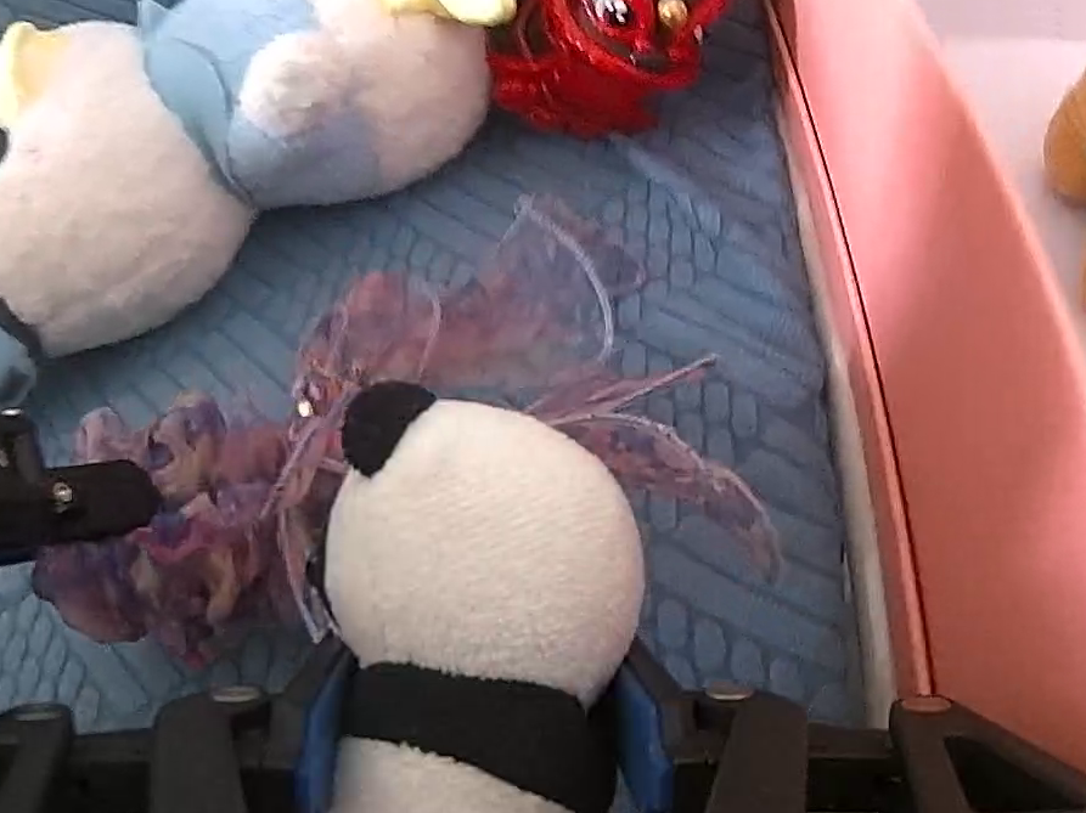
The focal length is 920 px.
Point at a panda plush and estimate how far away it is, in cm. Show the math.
Position in the image: (484, 538)
Opposite edges: (342, 643), (611, 680)
Apparent span = √((611 - 342)² + (680 - 643)²) = 272 px
Actual span ≈ 3.6 cm
Depth = focal length × actual span / apparent span = 920 × 3.6 / 272 = 12.2 cm
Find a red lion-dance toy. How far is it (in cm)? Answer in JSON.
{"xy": [615, 15], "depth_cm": 26.3}
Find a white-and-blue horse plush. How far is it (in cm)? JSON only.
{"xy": [168, 173], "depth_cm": 28.3}
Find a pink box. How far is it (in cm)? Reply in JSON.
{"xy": [860, 173], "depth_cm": 21.4}
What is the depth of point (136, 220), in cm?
28.1
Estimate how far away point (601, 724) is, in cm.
11.7
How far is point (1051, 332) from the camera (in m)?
0.11
